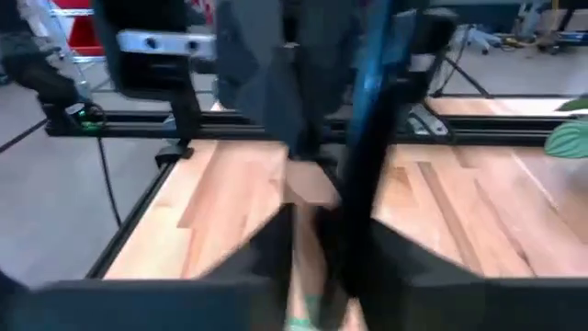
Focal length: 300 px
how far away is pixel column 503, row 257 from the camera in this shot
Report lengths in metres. Maybe 0.324 metres.
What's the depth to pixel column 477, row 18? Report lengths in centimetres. 72.6 centimetres.
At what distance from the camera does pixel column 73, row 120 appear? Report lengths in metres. 0.543 metres from the camera.
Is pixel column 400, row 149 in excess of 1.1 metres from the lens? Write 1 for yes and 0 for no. 0
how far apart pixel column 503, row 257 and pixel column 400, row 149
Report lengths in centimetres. Approximately 22.4 centimetres.
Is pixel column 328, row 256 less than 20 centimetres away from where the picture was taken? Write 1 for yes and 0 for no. 1
